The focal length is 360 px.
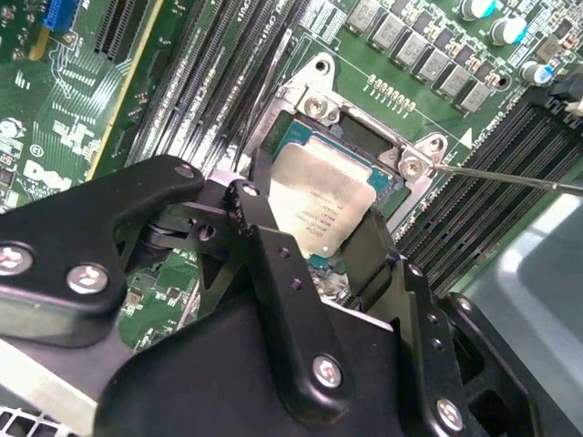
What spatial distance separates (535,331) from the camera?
0.146m

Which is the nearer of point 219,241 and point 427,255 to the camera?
point 219,241

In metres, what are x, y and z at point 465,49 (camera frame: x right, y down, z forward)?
(0.066, -0.062, 0.133)

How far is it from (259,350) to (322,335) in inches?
0.49

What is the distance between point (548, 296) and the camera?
0.150m

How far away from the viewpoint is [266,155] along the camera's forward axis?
14.2 cm

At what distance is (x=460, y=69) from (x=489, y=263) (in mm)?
97

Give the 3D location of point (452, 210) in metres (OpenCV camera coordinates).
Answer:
(0.074, -0.003, 0.164)

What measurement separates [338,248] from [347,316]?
77mm

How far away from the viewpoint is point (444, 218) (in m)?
0.165

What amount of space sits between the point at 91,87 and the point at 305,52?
0.084m

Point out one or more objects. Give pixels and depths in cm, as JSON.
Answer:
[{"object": "green motherboard", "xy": [415, 82], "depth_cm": 13.9}, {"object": "cpu", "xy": [320, 201], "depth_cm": 14.4}, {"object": "thin metal lever", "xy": [510, 177], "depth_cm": 11.4}]

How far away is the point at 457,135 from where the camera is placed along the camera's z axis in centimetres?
14.9

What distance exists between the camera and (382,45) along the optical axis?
0.415ft

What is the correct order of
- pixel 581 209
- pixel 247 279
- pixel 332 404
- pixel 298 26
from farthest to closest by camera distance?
pixel 581 209
pixel 298 26
pixel 247 279
pixel 332 404

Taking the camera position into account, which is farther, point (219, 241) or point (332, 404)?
point (219, 241)

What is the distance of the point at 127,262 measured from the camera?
0.090m

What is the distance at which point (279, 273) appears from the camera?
7.8 cm
